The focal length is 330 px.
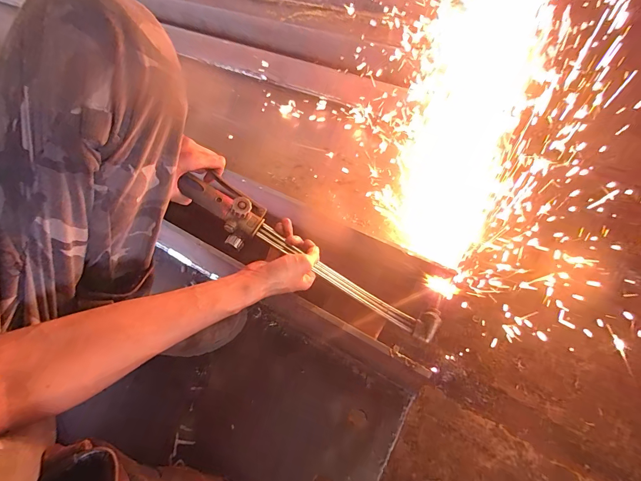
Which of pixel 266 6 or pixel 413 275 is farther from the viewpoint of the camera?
pixel 266 6

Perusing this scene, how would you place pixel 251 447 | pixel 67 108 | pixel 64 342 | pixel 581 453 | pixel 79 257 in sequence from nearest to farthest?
pixel 67 108 → pixel 64 342 → pixel 79 257 → pixel 251 447 → pixel 581 453

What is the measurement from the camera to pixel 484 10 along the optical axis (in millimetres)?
1420

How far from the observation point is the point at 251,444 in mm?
439

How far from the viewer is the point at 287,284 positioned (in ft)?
1.422

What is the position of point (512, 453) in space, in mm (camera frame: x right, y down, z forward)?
(484, 536, 827)

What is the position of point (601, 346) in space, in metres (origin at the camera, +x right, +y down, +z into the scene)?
(0.841, 0.318, 0.982)

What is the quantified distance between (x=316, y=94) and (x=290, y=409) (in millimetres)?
897

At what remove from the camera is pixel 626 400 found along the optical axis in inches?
34.71

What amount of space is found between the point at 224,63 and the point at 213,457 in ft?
3.846

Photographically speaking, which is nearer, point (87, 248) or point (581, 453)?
point (87, 248)

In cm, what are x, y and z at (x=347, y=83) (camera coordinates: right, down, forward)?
(7.8, -45.9, 96.0)

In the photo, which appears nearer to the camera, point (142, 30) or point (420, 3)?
point (142, 30)

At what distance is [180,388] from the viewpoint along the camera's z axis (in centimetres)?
48.8

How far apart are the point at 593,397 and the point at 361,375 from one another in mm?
823

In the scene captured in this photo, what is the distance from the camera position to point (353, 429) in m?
0.449

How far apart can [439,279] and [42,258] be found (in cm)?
51.0

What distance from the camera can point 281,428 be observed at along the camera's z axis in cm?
45.4

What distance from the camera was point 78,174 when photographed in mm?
276

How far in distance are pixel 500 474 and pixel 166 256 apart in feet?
3.034

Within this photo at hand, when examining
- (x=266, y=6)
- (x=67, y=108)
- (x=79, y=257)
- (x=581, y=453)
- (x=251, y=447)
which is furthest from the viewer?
(x=266, y=6)

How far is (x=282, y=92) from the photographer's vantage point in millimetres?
1053

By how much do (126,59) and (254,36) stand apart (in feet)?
4.104
